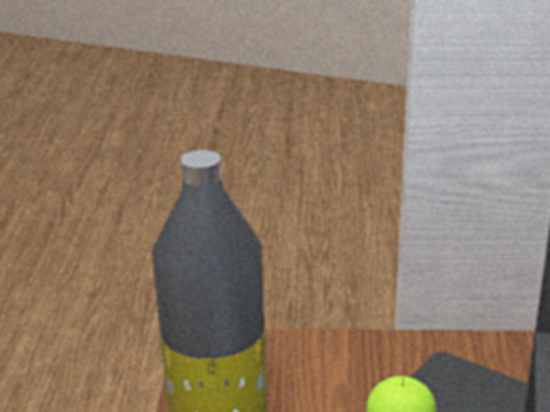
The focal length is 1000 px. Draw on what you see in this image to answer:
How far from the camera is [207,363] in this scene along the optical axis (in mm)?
800

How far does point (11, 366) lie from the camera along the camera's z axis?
8.411ft

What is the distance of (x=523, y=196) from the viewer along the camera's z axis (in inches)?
82.40

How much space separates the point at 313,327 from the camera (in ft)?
8.816

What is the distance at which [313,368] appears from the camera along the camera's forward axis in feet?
4.005
